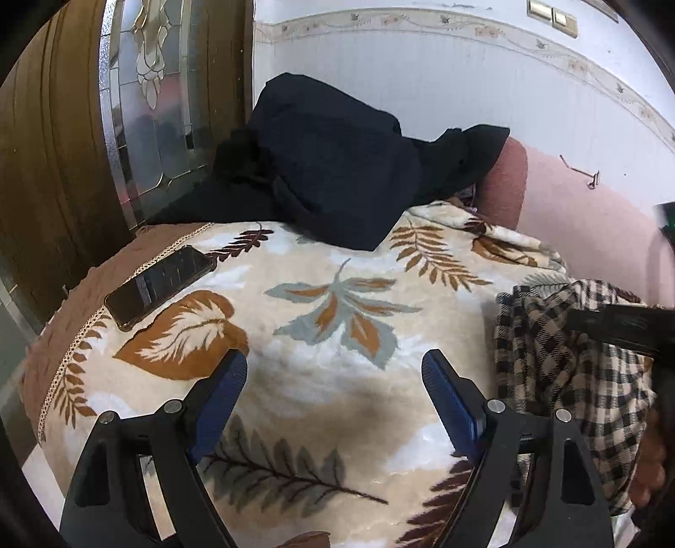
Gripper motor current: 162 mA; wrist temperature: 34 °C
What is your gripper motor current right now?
My gripper motor current is 162 mA.
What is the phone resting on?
The leaf-patterned blanket.
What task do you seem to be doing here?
I seem to be handling or tidying clothes on a blanket-covered surface.
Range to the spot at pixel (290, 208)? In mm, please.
364
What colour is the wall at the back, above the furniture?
The wall at the back is white.
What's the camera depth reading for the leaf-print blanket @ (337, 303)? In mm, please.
282
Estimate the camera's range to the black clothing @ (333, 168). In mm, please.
344
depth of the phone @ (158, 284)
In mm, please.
282
